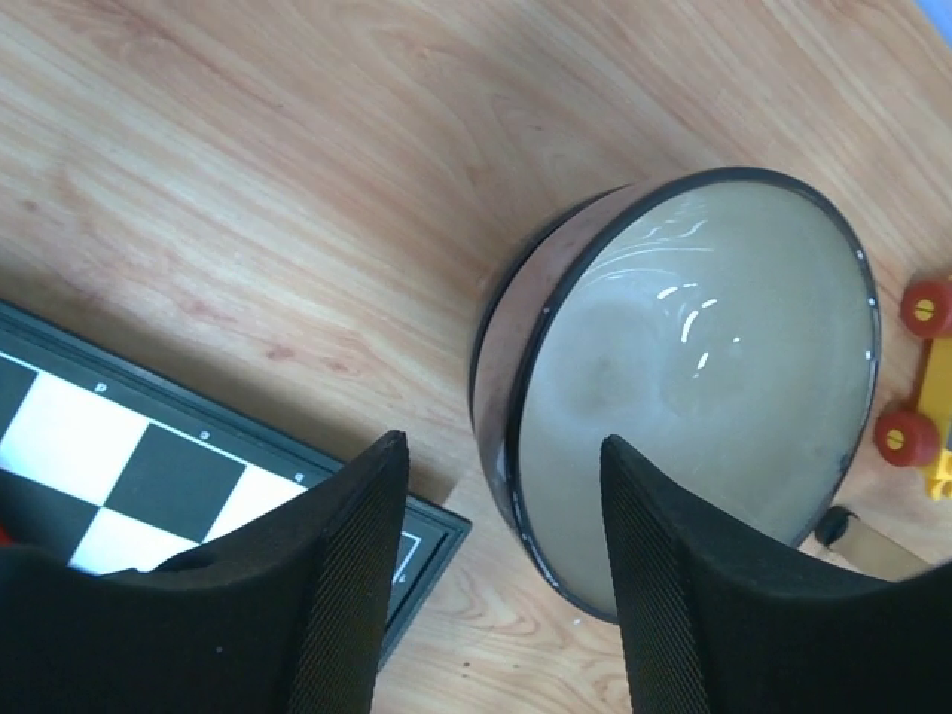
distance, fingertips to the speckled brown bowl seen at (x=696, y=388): 84 mm
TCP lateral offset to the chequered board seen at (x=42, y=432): left by 151 mm
